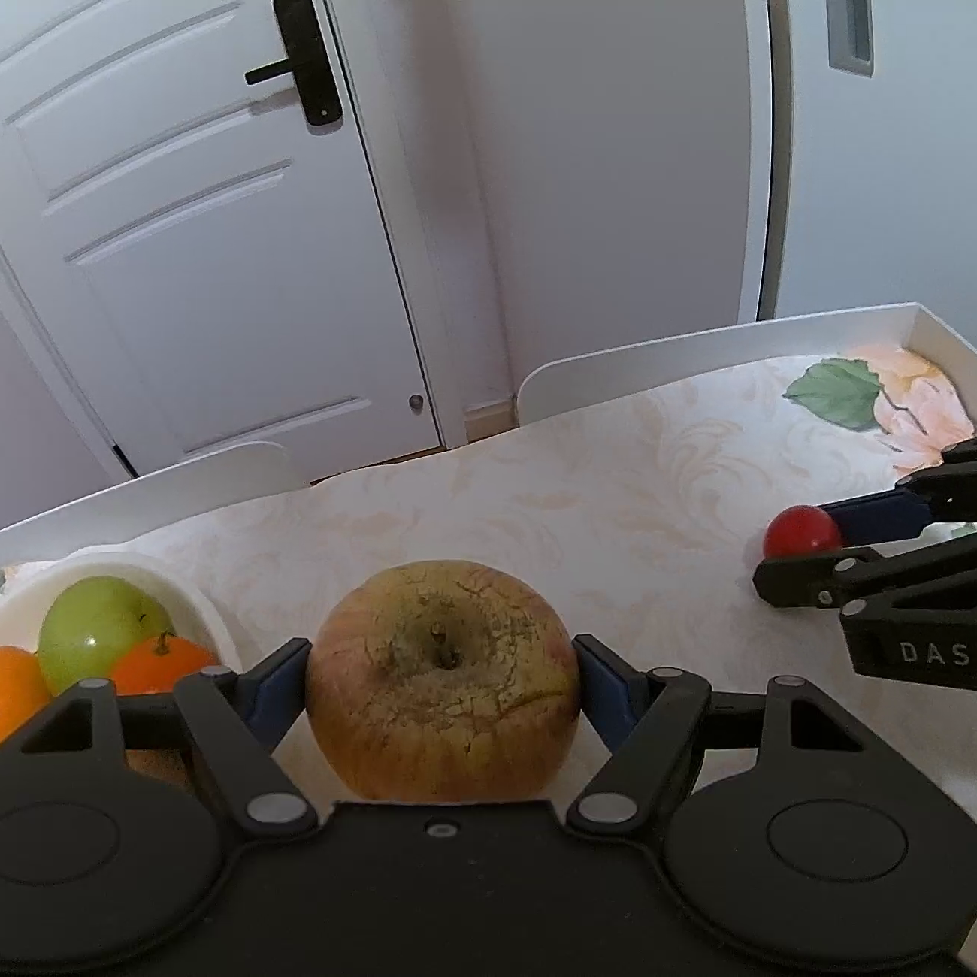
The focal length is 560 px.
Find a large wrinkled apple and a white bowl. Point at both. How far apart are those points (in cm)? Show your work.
Large wrinkled apple: at (441, 676), depth ≈ 12.0 cm
White bowl: at (186, 601), depth ≈ 19.2 cm
Difference across the image ≈ 9.5 cm
Depth difference = 19.2 - 12.0 = 7.2 cm
Distance = √(difference across the image² + depth difference²) = √(9.5² + 7.2²) = 11.9 cm
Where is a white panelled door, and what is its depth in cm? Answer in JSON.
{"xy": [186, 263], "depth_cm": 93.0}
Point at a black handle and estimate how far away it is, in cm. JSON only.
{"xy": [298, 68], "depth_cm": 69.6}
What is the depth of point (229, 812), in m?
0.060
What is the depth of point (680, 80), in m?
0.260
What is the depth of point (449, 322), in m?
1.157
